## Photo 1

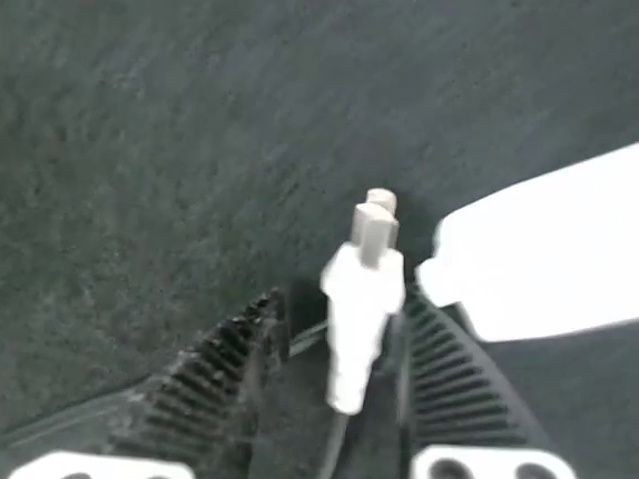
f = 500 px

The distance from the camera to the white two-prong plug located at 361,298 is 10.4 centimetres.
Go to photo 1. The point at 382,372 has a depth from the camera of 13.5 centimetres.
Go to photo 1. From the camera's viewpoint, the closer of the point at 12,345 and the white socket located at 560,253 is the white socket located at 560,253.
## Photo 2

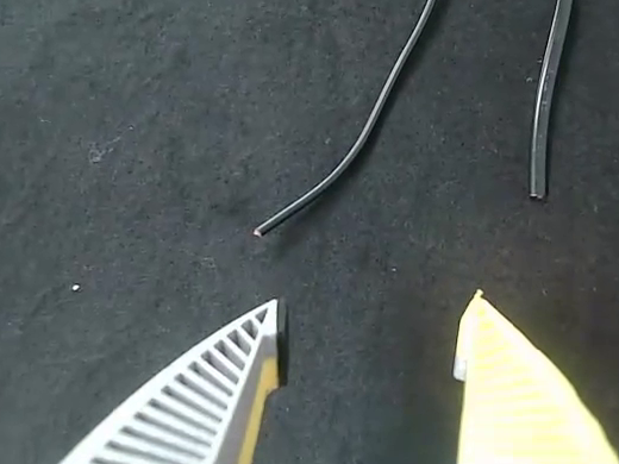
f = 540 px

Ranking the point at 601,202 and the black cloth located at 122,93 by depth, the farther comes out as the black cloth located at 122,93.
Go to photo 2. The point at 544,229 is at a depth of 17.0 centimetres.
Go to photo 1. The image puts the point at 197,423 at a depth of 8.8 centimetres.
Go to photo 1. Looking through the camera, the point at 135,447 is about 8.1 centimetres away.
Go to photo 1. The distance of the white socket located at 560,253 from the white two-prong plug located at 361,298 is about 4.5 centimetres.
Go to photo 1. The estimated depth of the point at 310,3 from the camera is 9.8 centimetres.
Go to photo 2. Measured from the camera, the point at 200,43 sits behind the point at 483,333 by 10.3 centimetres.
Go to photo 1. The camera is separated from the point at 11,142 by 11.0 centimetres.
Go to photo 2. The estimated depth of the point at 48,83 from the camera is 22.5 centimetres.
